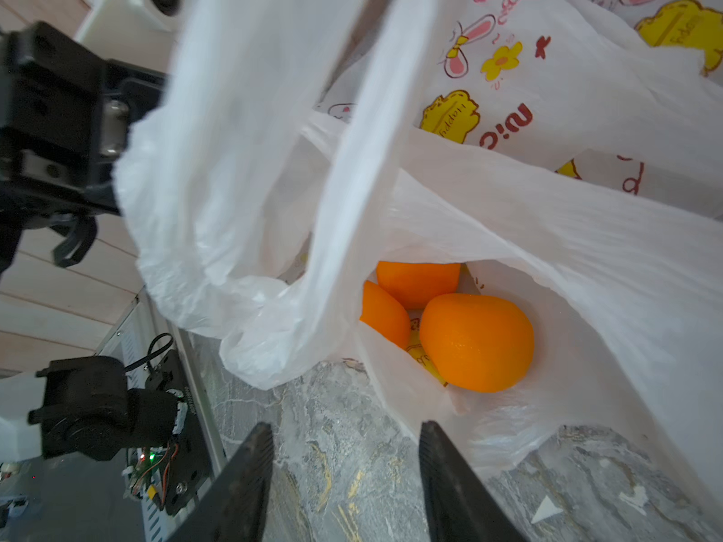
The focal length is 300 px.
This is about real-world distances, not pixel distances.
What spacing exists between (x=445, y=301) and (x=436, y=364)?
4.4cm

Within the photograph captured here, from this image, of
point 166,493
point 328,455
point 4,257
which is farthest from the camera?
point 166,493

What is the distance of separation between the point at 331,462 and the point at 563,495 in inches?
7.08

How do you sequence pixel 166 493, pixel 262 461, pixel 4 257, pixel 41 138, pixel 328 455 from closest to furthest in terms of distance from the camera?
pixel 262 461
pixel 41 138
pixel 4 257
pixel 328 455
pixel 166 493

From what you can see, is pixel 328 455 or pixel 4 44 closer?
pixel 4 44

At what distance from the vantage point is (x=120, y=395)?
309 millimetres

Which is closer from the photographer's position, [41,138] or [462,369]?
[41,138]

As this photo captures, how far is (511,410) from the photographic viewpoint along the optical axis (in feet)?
0.748

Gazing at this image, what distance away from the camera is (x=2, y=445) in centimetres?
25.3

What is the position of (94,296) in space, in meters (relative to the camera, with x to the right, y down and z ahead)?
(-0.508, 0.045, 0.552)

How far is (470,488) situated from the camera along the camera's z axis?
7.1 cm

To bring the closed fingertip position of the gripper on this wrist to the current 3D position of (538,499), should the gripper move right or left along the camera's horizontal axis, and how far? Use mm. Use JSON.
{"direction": "right", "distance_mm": 120}

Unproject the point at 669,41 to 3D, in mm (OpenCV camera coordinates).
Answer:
(237, -164, 242)

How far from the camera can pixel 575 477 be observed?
0.202 meters

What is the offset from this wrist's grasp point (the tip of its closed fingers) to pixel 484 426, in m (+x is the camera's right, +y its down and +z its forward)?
(0.095, 0.058, 0.135)

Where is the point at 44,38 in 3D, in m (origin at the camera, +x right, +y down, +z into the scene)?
(-0.134, -0.091, 0.119)

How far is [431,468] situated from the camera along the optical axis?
0.289 feet

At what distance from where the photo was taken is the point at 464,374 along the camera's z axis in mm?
209

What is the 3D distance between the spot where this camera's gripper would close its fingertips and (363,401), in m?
0.204

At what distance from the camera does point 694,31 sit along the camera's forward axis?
23.7 cm

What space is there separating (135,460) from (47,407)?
19.7 centimetres

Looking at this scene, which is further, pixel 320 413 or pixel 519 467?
pixel 320 413

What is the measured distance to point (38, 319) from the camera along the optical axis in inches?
20.14

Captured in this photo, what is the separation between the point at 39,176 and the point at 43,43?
5.2cm

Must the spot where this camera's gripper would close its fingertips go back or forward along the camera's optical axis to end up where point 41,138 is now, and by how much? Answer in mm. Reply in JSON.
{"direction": "forward", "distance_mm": 27}

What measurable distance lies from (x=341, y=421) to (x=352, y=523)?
0.073m

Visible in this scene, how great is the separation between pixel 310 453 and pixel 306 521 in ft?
0.165
